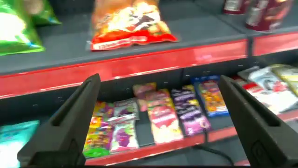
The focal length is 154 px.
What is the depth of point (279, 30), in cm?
34.0
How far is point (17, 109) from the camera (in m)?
0.669
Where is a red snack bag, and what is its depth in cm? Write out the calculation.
Location: (130, 26)
Edges: (92, 25), (167, 25)
Apparent span = 167 - 92 = 75 px
True span: about 15.6 cm
Depth = focal length * true span / apparent span = 154 * 15.6 / 75 = 32.0 cm
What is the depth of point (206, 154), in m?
0.946
